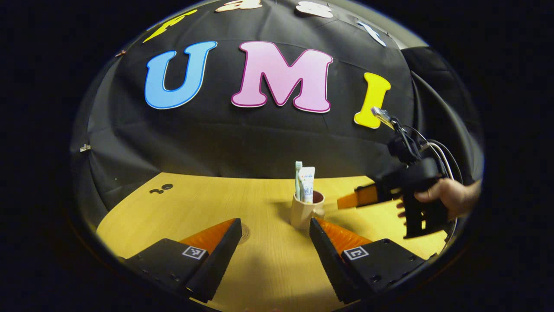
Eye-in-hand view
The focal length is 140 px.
Prompt: What's the spatial distance between the spot at pixel (x=185, y=81) and the spot at pixel (x=201, y=247), in metres? No need to be exact. Use a full sentence.
Response: The distance of the spot at pixel (x=185, y=81) from the spot at pixel (x=201, y=247) is about 0.54 metres.

Prompt: Which is the closer of the two, the spot at pixel (x=211, y=155) or the spot at pixel (x=185, y=81)? Use a full sentence.
Response: The nearer to the camera, of the spot at pixel (x=211, y=155) and the spot at pixel (x=185, y=81), is the spot at pixel (x=185, y=81).

Prompt: please estimate depth for the spot at pixel (x=272, y=232)
(Unit: metres) No need to be exact. Use a full sentence.
Response: The spot at pixel (x=272, y=232) lies at roughly 0.30 metres from the camera.

Prompt: Compute the depth of the spot at pixel (x=213, y=83) in camera coordinates. (Unit: metres) No need to be exact. Use a full sentence.
Response: The distance from the camera to the spot at pixel (x=213, y=83) is 0.37 metres.

Prompt: Quick one: depth of the spot at pixel (x=201, y=247), in metres? No need to be exact. Use a full sentence.
Response: Seen from the camera, the spot at pixel (x=201, y=247) lies at a depth of 0.08 metres.

Prompt: I'd like the distance from the camera to the spot at pixel (x=275, y=131). (Unit: metres) No need to be exact. Use a full sentence.
Response: The spot at pixel (x=275, y=131) has a depth from the camera of 0.50 metres.

Prompt: Say whether the spot at pixel (x=314, y=231) is located less than 0.1 metres from the camera that shot this. Reply YES or NO.
Response: NO

